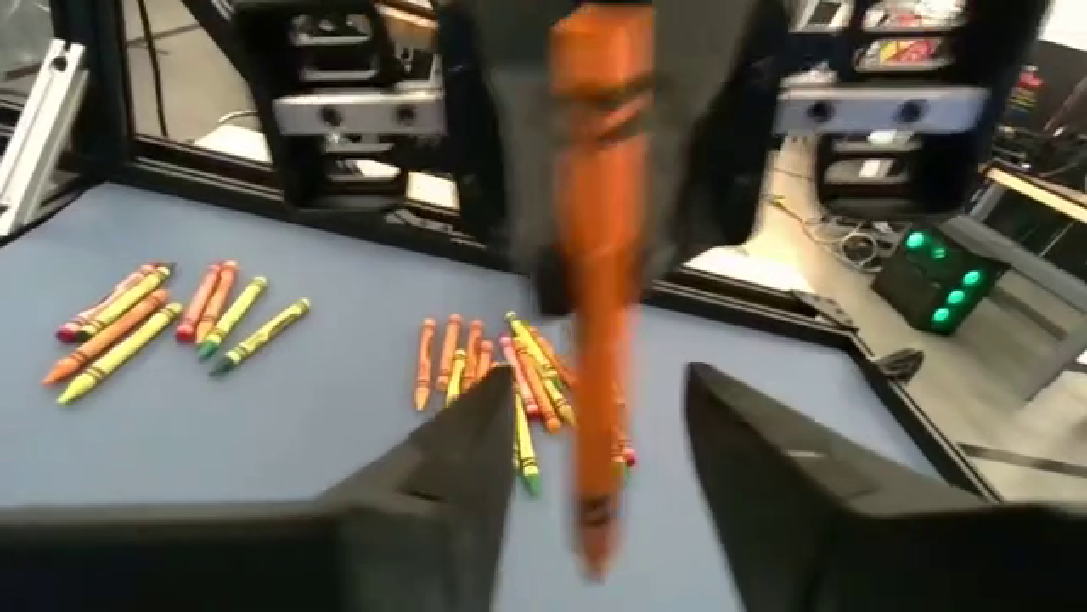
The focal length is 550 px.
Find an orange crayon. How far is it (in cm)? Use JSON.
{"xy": [153, 303], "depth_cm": 35.1}
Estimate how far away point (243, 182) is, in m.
0.49
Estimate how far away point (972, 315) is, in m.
3.12
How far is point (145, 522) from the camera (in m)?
0.04
